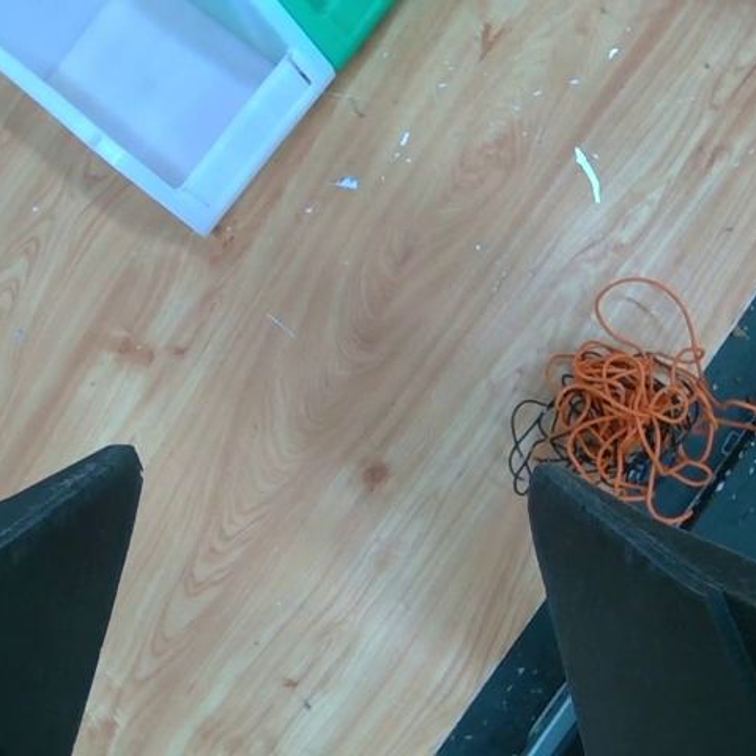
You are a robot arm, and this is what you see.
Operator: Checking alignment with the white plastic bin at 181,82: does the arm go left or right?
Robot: Left, judging by the image.
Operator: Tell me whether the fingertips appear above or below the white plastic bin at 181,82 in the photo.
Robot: In the photo, the fingertips are below the white plastic bin at 181,82.
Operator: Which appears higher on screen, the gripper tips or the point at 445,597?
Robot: In the photo, the gripper tips appear higher than the point at 445,597.
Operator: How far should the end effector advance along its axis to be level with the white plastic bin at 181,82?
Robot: About 33.5 cm, forward only.
